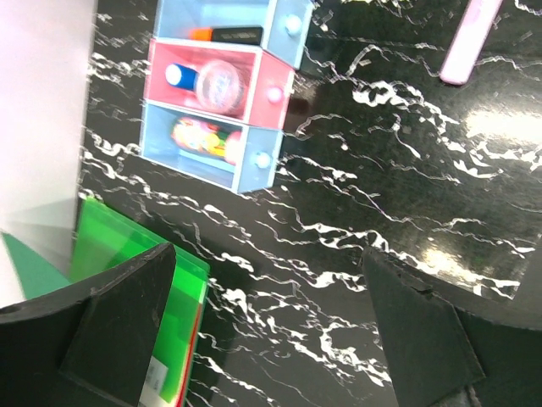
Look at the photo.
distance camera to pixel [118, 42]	54.9 centimeters.
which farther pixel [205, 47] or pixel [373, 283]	Pixel [205, 47].
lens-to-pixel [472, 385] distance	6.9 centimeters.
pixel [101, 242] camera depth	60.9 centimeters.
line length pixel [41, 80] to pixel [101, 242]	29.0 centimeters.
